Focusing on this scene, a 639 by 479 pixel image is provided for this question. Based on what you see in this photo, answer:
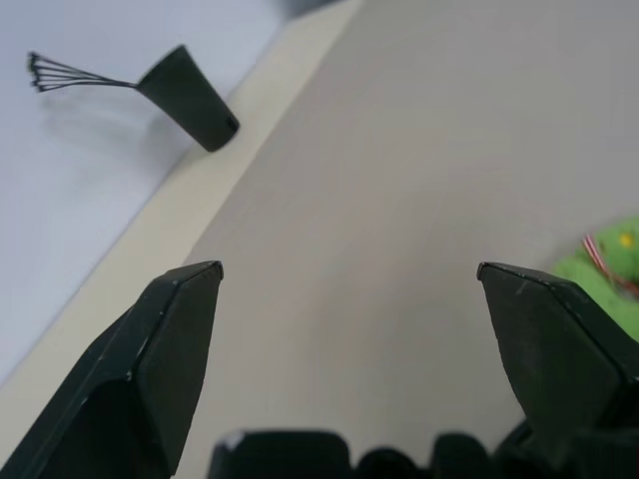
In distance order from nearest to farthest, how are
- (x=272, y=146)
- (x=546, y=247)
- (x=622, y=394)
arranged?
(x=622, y=394), (x=546, y=247), (x=272, y=146)

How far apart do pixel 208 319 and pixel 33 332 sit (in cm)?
51.2

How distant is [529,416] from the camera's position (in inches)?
3.12

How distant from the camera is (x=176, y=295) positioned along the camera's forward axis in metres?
0.074

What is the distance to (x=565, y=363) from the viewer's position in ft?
0.227

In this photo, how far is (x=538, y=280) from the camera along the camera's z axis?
0.079m

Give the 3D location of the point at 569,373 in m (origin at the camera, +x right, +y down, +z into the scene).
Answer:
(0.044, 0.023, 0.068)

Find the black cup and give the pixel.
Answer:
(190, 97)

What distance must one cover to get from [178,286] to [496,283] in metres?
0.074

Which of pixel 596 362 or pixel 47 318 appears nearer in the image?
pixel 596 362

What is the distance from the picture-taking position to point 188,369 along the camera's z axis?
76 mm

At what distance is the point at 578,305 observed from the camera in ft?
0.231

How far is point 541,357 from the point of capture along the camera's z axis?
76 mm

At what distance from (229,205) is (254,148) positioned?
97 millimetres

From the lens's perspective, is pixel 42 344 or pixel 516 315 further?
pixel 42 344

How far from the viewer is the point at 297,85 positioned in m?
0.536

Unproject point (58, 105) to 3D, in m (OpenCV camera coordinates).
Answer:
(-0.317, -0.166, 0.473)

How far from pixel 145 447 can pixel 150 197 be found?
0.572 meters
